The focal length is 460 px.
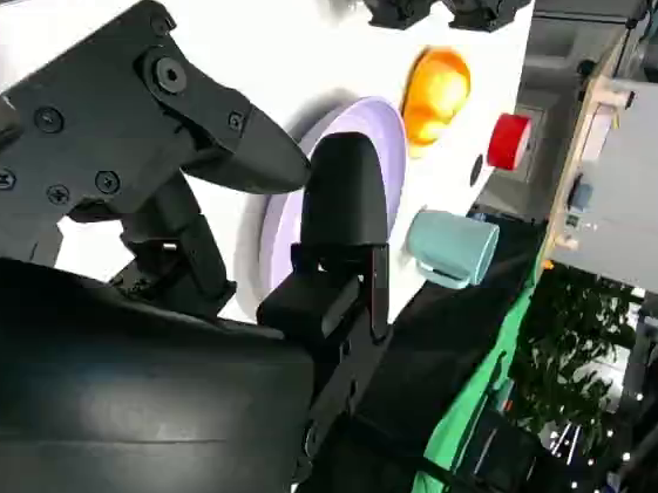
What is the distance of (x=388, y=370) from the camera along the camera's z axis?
940mm

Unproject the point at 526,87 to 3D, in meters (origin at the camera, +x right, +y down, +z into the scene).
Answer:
(0.862, -0.699, 2.029)

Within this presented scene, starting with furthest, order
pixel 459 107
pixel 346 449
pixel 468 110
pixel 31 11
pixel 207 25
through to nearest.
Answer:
pixel 346 449 → pixel 468 110 → pixel 459 107 → pixel 207 25 → pixel 31 11

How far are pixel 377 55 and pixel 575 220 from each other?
7.380ft

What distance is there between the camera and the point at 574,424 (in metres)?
4.099

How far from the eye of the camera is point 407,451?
0.824 metres

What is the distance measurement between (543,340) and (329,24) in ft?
13.866

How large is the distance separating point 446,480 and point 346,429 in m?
0.198

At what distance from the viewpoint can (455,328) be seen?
39.22 inches

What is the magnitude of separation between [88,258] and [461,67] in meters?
0.365

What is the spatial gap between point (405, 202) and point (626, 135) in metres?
1.903

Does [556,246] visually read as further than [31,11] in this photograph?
Yes

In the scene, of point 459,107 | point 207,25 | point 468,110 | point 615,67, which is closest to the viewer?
point 207,25

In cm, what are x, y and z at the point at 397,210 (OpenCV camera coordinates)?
(6.5, -3.5, 44.4)

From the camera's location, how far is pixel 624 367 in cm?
405.4

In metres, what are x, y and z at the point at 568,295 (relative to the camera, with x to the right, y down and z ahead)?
(2.028, 0.419, 3.908)

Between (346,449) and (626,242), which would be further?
(626,242)

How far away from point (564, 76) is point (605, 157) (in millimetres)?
404

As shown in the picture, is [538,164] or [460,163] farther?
[538,164]

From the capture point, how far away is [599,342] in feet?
12.987

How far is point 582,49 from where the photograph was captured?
2.167 meters

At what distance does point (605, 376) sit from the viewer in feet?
13.379

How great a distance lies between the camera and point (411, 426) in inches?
34.01
